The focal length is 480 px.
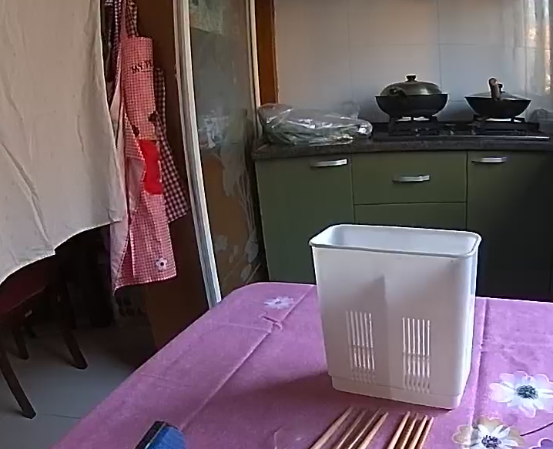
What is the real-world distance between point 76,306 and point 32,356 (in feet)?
1.243

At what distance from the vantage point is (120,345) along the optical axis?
7.029 feet

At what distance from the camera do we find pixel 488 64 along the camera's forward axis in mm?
2157

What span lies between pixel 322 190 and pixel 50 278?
1.268 meters

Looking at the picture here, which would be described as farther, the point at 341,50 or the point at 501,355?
the point at 341,50

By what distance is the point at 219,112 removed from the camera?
1705mm

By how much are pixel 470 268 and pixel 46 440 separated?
1722 mm

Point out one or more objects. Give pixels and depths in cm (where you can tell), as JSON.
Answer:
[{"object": "hanging white cloth", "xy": [0, 45]}, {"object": "white slotted utensil holder", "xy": [397, 314], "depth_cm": 39.3}]

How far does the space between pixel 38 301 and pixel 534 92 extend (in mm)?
2558

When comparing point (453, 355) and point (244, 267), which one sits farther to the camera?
point (244, 267)

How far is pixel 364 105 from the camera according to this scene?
232.6 centimetres

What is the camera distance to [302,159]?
6.445 feet

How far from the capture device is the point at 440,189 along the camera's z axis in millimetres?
1867

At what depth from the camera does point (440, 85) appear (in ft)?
7.306

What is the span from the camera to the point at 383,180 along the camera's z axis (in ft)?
6.268

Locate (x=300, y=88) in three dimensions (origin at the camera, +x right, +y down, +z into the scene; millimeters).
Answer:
(104, -701, 2391)

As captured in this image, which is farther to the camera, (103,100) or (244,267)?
(244,267)

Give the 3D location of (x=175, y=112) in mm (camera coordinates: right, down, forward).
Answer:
(-321, -348, 1429)
